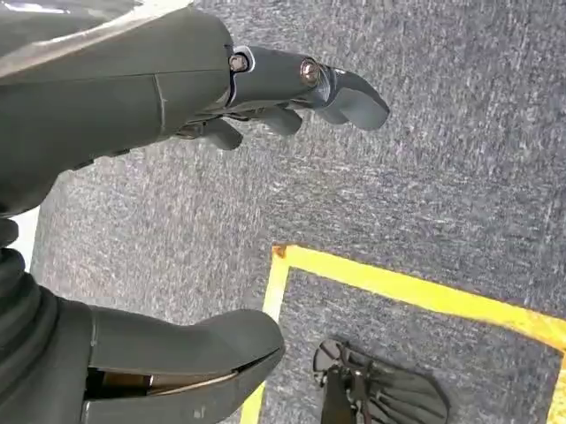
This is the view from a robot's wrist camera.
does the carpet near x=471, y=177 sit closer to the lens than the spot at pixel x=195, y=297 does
yep
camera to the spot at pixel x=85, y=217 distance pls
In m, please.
1.215
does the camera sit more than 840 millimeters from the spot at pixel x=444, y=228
nope
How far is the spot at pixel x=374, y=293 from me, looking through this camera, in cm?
63.9
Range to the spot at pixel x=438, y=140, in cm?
59.7
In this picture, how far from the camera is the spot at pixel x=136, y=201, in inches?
41.9
